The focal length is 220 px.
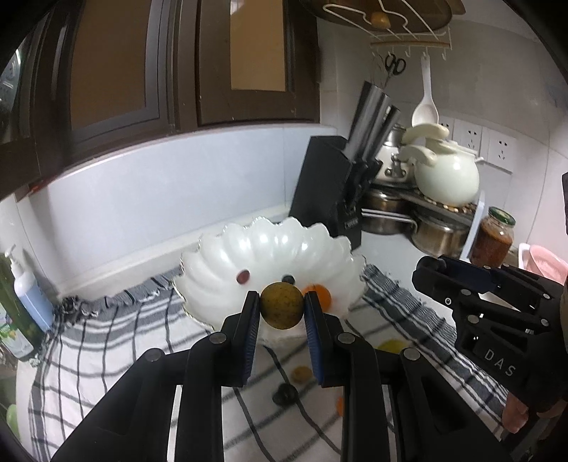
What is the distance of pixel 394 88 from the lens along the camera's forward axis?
0.401 meters

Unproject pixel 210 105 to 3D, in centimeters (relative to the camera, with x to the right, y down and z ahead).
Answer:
(-15.1, -29.1, 38.4)

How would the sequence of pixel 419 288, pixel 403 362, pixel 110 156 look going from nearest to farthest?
pixel 403 362, pixel 419 288, pixel 110 156

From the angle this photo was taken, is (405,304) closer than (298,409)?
No

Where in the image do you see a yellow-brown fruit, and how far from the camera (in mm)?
[282,310], 111 mm

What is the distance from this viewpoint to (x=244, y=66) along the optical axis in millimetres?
390

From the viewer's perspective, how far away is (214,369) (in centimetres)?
5.9

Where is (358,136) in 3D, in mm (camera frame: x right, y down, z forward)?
(118, -161, 293)

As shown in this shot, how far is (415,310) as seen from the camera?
0.978ft

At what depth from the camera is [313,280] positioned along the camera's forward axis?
364 millimetres

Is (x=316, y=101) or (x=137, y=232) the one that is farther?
(x=316, y=101)

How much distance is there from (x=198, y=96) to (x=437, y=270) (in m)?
0.495

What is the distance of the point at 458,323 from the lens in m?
0.084

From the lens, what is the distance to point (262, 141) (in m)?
0.431

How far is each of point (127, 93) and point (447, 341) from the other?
78.1cm

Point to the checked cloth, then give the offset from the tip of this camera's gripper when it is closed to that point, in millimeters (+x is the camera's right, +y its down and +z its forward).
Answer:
(107, 341), offset (-282, 127, 109)

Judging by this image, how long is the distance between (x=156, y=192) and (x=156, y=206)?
26mm

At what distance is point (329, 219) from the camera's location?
402mm

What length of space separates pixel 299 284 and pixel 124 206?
0.341 meters
